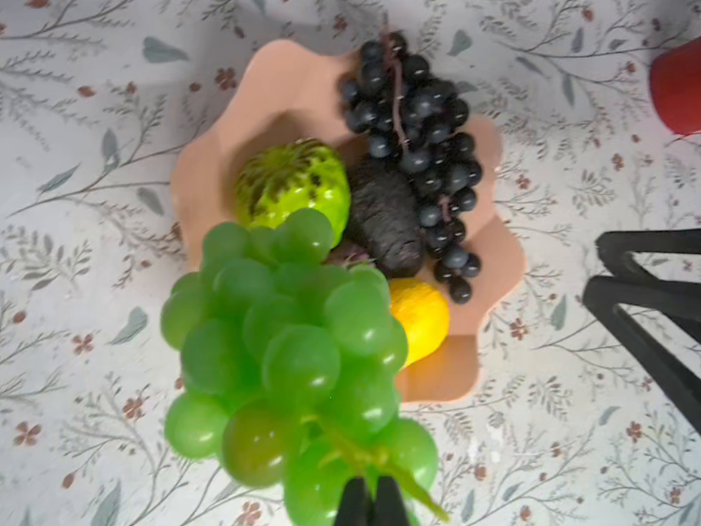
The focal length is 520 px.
Between the point at 349,276 and the point at 63,326, the more distant from the lens is the point at 63,326.
The extra depth of the point at 504,472 over the point at 90,296 is 11.1 cm.
The point at 349,276 and the point at 451,93 sit about 25.1 cm from each other.
The point at 135,223 is at a depth of 35.0 cm.
The point at 451,93 sits 34.6 cm from the camera.
